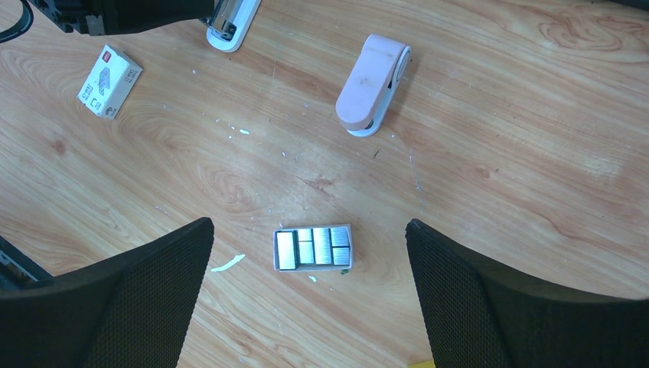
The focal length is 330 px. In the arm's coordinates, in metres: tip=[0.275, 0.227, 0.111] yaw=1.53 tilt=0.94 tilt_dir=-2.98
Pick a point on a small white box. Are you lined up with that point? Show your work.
Small white box: at (115, 70)
Going straight down, the gripper lands at: (348, 214)
Gap right in the picture ≈ -0.194 m
Gap up in the picture ≈ 0.117 m
Picture right, in the arm's axes = (cos(yaw), sin(yaw)) = (cos(1.53), sin(1.53)) = (0.041, 0.999)
Picture up, in the arm's axes = (-sin(yaw), cos(yaw)) = (-0.999, 0.041)
Move = gap right × picture right + gap up × picture up = -0.194 × (0.041, 0.999) + 0.117 × (-0.999, 0.041) = (-0.125, -0.189) m
Goal = tip + move = (0.275, 0.227) + (-0.125, -0.189) = (0.150, 0.038) m
Distance to move = √((-0.125)² + (-0.189)²) = 0.227 m
Lined up (within 0.02 m)? 0.227 ≥ 0.02, so no
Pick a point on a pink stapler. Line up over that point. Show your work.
Pink stapler: at (368, 91)
Going straight down, the gripper lands at: (348, 214)
Gap right in the picture ≈ 0.020 m
Gap up in the picture ≈ 0.076 m
Picture right, in the arm's axes = (cos(yaw), sin(yaw)) = (cos(1.53), sin(1.53)) = (0.041, 0.999)
Picture up, in the arm's axes = (-sin(yaw), cos(yaw)) = (-0.999, 0.041)
Move = gap right × picture right + gap up × picture up = 0.020 × (0.041, 0.999) + 0.076 × (-0.999, 0.041) = (-0.075, 0.023) m
Goal = tip + move = (0.275, 0.227) + (-0.075, 0.023) = (0.200, 0.250) m
Distance to move = √((-0.075)² + 0.023²) = 0.078 m
Lined up already (within 0.02 m)? 0.078 ≥ 0.02, so no
